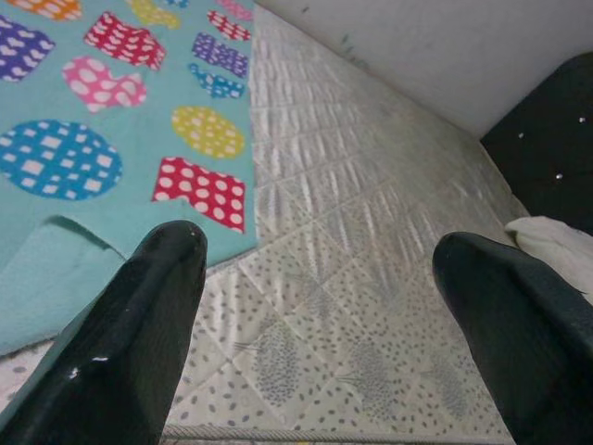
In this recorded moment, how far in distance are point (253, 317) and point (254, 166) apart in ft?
0.964

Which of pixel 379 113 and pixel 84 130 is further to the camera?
pixel 379 113

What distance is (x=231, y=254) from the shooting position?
0.503 metres

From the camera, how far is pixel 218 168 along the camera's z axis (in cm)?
60.3

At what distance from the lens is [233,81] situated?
0.819m

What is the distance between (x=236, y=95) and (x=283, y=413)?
2.028 feet

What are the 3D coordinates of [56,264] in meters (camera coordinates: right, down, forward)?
(-0.243, 0.040, 0.368)

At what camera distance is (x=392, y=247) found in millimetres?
746

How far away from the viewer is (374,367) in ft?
1.711

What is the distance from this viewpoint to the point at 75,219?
0.401 meters

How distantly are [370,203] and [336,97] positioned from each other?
0.456 metres

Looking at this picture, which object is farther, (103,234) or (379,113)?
(379,113)

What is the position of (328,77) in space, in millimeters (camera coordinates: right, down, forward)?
(79, -468, 1197)

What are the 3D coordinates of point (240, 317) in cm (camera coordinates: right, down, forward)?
(-7.7, 11.4, 45.7)

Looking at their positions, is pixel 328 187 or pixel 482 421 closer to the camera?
pixel 482 421

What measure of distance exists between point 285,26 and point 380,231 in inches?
35.32

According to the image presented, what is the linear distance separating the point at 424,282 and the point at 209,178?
0.448m

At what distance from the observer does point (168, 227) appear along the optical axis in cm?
9.5

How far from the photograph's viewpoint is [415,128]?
4.556 feet

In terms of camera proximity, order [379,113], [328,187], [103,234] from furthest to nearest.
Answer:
1. [379,113]
2. [328,187]
3. [103,234]

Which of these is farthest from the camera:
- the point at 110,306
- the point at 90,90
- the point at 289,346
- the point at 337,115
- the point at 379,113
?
the point at 379,113

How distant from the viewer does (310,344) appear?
49.0 cm

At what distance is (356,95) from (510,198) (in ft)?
2.567
